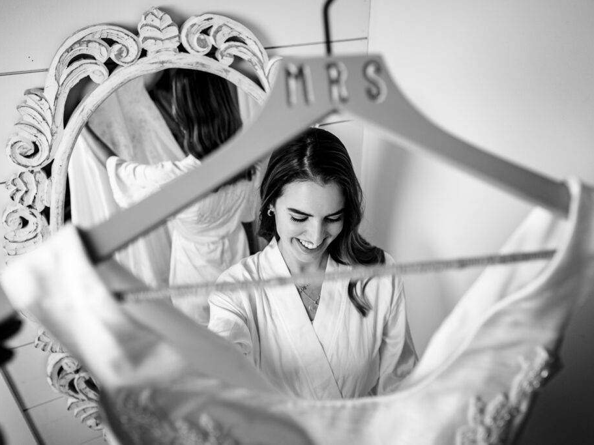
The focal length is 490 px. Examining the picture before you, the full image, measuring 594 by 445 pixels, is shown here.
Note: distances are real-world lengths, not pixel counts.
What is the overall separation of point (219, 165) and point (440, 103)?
75 centimetres

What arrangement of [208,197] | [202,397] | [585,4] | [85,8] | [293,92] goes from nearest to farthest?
1. [293,92]
2. [202,397]
3. [585,4]
4. [85,8]
5. [208,197]

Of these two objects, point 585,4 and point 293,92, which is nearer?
point 293,92

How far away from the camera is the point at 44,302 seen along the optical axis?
45cm

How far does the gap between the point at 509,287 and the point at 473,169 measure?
0.59 ft

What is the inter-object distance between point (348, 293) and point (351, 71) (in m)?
0.59

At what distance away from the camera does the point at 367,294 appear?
0.97m

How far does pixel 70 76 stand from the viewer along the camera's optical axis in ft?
2.75

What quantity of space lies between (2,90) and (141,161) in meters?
0.25

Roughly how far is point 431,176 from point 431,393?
2.27 ft

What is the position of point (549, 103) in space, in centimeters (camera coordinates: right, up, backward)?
(41, 19, -78)

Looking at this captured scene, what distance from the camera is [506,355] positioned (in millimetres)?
521

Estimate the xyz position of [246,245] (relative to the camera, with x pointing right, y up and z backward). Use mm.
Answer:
(-117, -52, -1118)

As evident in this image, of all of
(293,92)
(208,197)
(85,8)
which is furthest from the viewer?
(208,197)

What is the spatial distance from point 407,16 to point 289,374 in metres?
0.79

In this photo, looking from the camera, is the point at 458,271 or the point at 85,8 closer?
the point at 85,8

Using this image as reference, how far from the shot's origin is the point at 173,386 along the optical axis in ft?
1.62

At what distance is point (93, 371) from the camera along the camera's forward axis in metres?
0.48

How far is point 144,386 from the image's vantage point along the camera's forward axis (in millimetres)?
482

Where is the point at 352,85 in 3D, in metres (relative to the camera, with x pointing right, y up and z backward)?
(0.05, 0.12, -0.43)

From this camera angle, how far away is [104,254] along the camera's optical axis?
0.44 metres

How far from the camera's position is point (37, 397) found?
103 cm

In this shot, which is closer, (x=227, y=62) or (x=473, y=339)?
(x=473, y=339)
